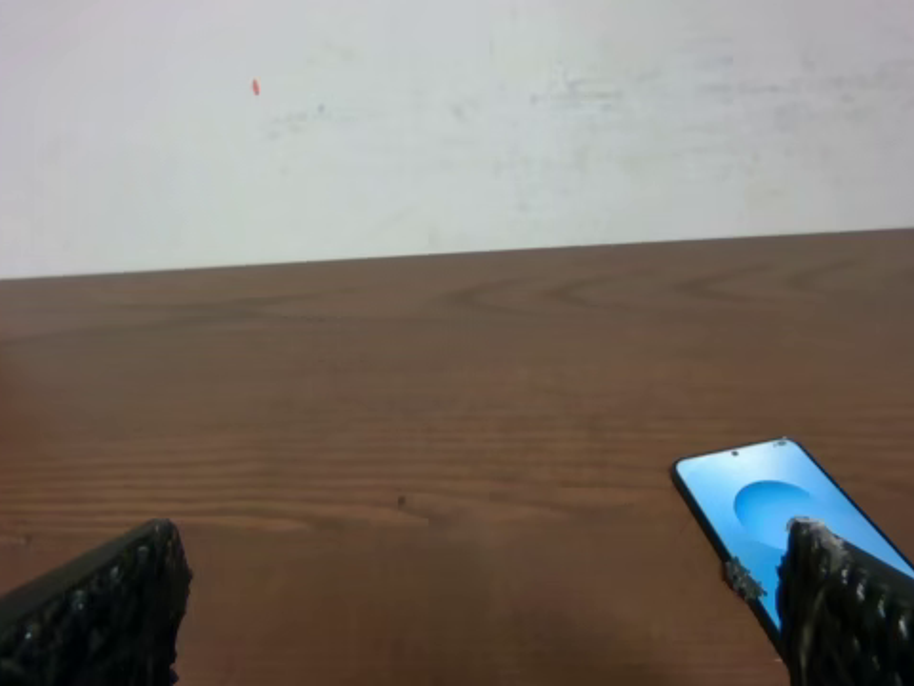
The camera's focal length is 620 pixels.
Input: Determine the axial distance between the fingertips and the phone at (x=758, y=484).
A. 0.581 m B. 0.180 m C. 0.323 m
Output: B
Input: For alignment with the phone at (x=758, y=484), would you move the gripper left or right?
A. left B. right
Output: B
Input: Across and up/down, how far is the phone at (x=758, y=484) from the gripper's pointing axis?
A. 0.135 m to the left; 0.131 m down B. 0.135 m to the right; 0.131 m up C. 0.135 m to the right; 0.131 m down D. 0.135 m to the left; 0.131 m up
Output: C
